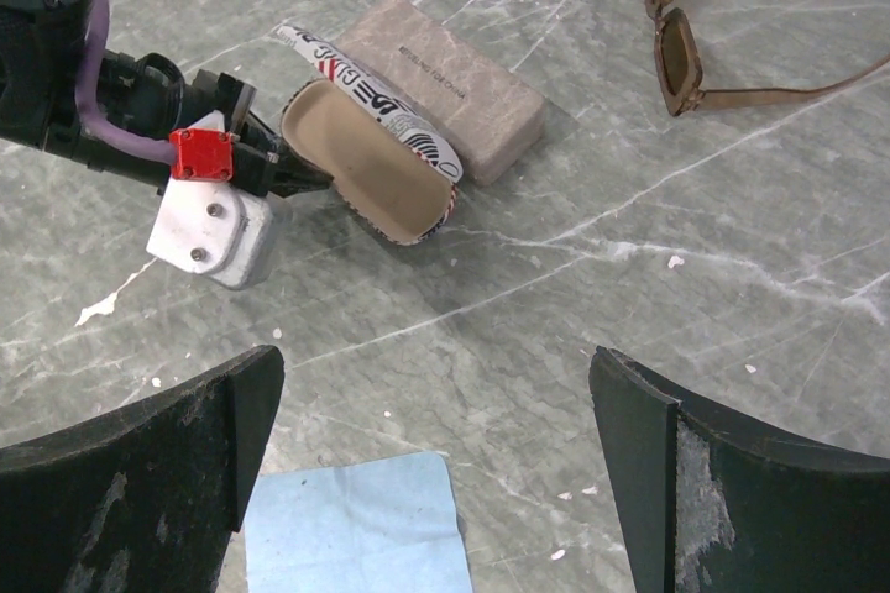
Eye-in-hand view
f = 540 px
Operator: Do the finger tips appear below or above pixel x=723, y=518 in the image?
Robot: above
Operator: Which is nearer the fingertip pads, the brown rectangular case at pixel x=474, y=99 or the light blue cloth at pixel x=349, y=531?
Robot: light blue cloth
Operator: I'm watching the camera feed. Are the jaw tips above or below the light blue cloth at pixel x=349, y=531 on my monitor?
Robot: above
